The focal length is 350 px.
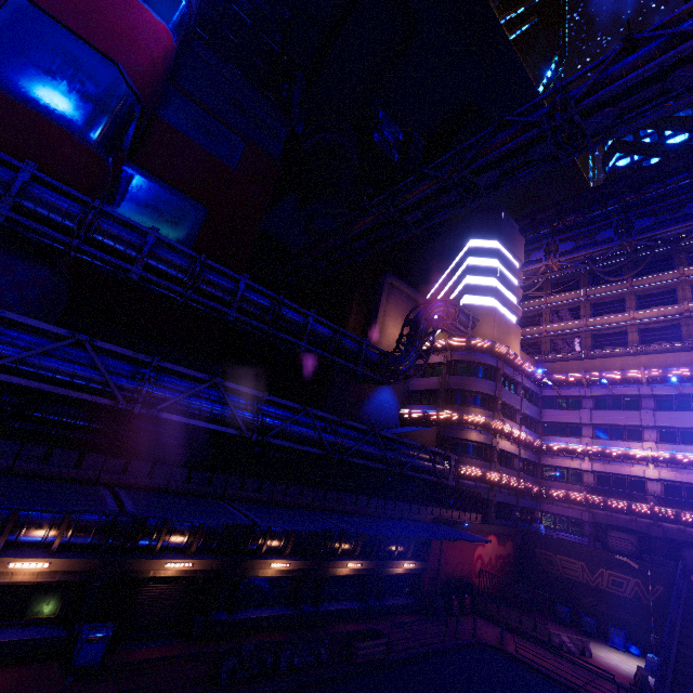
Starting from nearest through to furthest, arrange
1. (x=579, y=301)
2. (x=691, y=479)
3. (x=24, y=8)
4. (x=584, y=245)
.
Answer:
(x=24, y=8), (x=691, y=479), (x=584, y=245), (x=579, y=301)

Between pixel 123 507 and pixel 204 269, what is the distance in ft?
41.2

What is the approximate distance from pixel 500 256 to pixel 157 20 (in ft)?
118

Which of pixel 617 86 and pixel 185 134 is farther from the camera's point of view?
pixel 185 134

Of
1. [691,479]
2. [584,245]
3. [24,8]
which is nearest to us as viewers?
[24,8]

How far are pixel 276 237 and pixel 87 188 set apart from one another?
33033 millimetres

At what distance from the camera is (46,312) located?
1612 centimetres

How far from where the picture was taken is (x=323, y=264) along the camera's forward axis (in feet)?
97.2

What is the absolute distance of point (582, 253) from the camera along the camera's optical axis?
44.3 meters

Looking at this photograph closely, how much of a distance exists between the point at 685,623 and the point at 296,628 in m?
24.1

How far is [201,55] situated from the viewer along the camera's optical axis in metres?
31.3

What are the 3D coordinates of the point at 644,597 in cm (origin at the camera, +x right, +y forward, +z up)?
(2214, 2572, -1861)

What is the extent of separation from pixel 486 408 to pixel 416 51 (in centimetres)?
5683

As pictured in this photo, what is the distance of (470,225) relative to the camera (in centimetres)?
4178

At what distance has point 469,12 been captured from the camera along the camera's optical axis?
169ft

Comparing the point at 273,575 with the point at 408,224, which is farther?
the point at 408,224

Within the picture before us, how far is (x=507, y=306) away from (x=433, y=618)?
31511mm

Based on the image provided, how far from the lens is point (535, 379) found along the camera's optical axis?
1577 inches

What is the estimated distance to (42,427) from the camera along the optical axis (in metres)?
13.4

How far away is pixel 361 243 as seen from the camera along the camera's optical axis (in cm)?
2572

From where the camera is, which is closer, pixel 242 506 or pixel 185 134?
pixel 242 506

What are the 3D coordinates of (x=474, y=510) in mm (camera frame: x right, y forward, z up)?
(11433, 30875, -14617)

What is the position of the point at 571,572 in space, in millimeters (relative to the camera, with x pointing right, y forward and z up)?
(19058, 29391, -19150)
